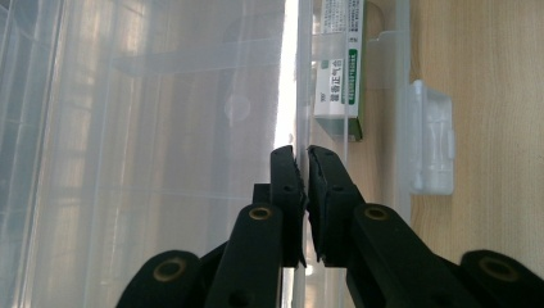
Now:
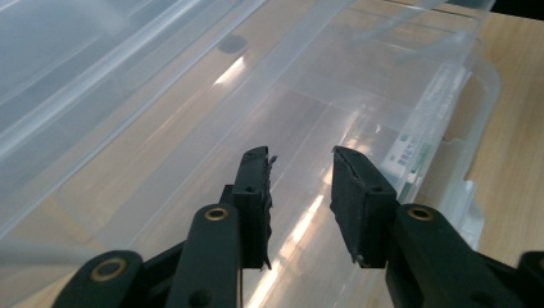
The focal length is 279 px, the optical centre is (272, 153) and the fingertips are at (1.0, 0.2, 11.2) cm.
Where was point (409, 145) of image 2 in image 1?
[335, 70]
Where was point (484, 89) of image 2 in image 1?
out of view
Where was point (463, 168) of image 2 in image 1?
[405, 68]
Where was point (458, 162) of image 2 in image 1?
[397, 61]
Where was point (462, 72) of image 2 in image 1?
out of view
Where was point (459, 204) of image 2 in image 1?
[416, 115]
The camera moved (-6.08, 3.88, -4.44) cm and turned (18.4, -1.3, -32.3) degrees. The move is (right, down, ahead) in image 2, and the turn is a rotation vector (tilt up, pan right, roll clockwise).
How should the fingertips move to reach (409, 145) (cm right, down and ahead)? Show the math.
Match in image 1: (335, 70)
Lens distortion: small
With the camera's turn undone = (335, 70) rotated by (-18.4, 1.3, 32.3) degrees = (350, 204)
Disparity in x = 350 - 409 = -59 px
Pixels from centre = 350 - 272 = 78 px
Depth = (focal length * move right - pixels from centre * move ahead) / disparity = (279 * (-6.08) - 78 * (-4.44)) / (-59) = (-1696.32 - (-346.32)) / (-59) = -1350 / (-59) = 22.9 cm
Right of the camera = (x - centre x) * depth / focal length = (409 - 272) * 22.9 / 279 = 11.2 cm
Down from the camera = (y - centre y) * depth / focal length = (145 - 153) * 22.9 / 279 = -0.7 cm
Offset = (right, down, depth) - fingertips = (11.2, -0.7, 22.9) - (1.0, 0.2, 11.2) = (10.2, -0.9, 11.7) cm
Between the fingers? no
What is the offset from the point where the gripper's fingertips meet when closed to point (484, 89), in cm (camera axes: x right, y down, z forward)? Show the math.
Match in image 1: out of view, so can't triangulate
Estimated depth ~ 25.3 cm
Right of the camera ~ 19.4 cm
Down from the camera ~ -5.9 cm
Offset = (right, down, depth) - fingertips = (19.4, -5.9, 25.3) - (1.0, 0.2, 11.2) = (18.4, -6.1, 14.1) cm
Between the fingers? no
